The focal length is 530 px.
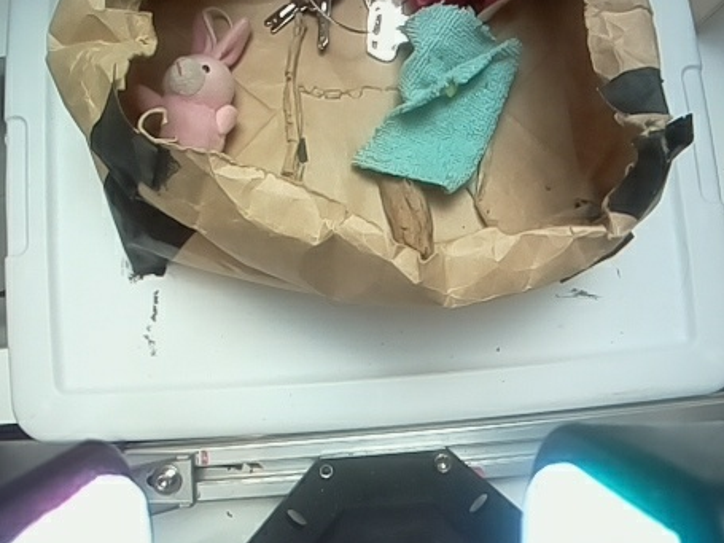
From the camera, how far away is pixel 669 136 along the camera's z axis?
0.190 metres

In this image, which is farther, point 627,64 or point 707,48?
point 707,48

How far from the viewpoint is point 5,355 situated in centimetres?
27.7

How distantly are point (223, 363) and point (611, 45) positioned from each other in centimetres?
23.4

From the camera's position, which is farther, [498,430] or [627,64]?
[498,430]

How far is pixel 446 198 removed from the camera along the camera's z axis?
11.76 inches

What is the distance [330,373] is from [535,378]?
0.111 m

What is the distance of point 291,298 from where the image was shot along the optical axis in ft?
0.943

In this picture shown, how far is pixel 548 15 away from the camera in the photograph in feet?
1.031

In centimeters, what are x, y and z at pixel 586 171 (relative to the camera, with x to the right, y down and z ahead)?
(12.5, -5.6, 30.0)

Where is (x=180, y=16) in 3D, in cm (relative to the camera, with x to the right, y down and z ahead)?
(-10.7, -15.1, 30.2)

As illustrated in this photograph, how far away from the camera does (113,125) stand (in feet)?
0.606

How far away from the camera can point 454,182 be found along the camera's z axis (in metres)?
0.286

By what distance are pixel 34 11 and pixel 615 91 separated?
32.5 centimetres

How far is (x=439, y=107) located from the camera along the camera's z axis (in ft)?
0.944

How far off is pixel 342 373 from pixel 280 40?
0.641ft

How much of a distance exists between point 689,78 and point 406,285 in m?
0.250

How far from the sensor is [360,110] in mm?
304

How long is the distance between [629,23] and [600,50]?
0.015m

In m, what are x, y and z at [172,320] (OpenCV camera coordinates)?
(-0.104, 0.027, 0.283)
